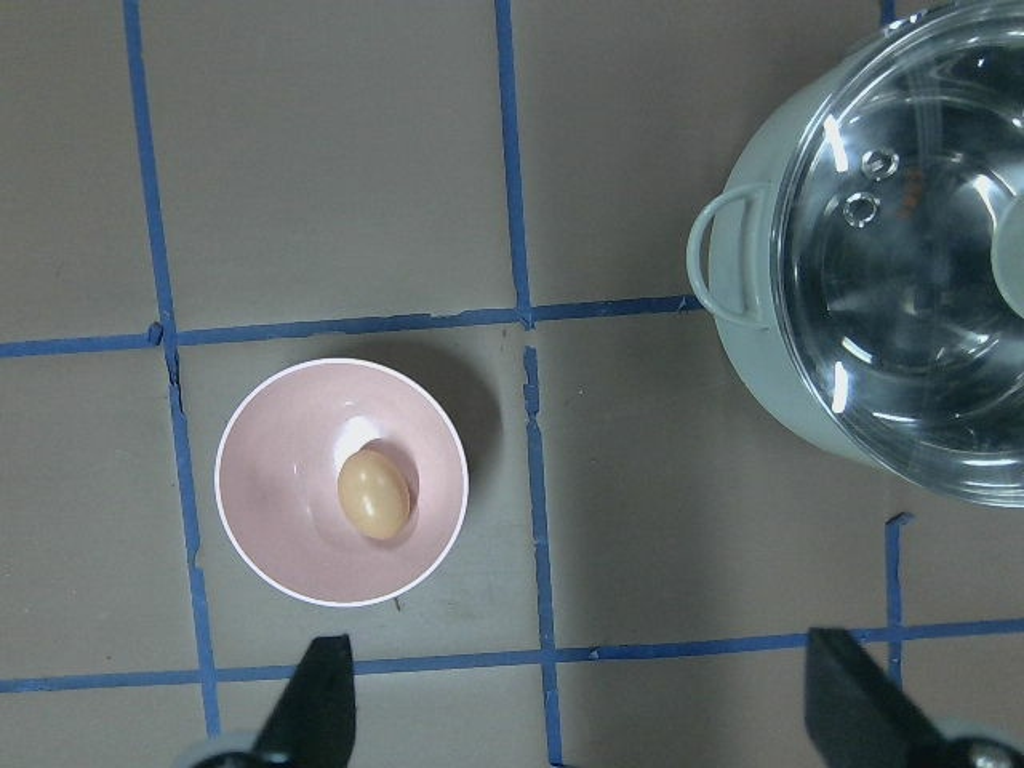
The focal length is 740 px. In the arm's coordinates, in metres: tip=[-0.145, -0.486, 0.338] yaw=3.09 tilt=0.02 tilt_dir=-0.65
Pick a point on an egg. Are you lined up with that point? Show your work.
Egg: pixel (372, 493)
Going straight down, the gripper lands at: (544, 424)
Offset right in the picture ~ -0.110 m
Offset up in the picture ~ -0.039 m
Picture right, in the arm's axes = (cos(yaw), sin(yaw)) = (cos(3.09), sin(3.09)) = (-0.999, 0.052)
Picture up, in the arm's axes = (-sin(yaw), cos(yaw)) = (-0.052, -0.999)
Move = offset right * picture right + offset up * picture up = -0.110 * (-0.999, 0.052) + (-0.039) * (-0.052, -0.999) = (0.112, 0.033) m
Target = tip + move = (-0.145, -0.486) + (0.112, 0.033) = (-0.033, -0.453) m
Distance to move = sqrt(0.112**2 + 0.033**2) = 0.117 m
Lined up (within 0.02 m)? 0.117 >= 0.02, so no
